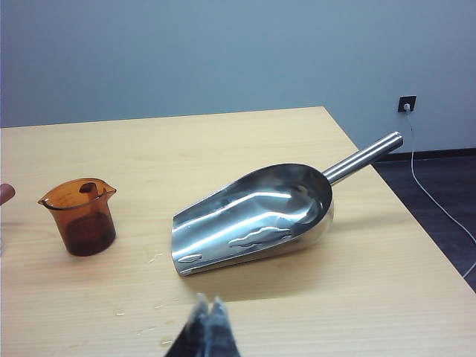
Operator: To push the cup away from the gripper, which side of it should your hand go on, left or right, as seen from the camera?
Robot: right
Operator: Is the cup in the direction the gripper goes when it moves right in the camera image?
Robot: no
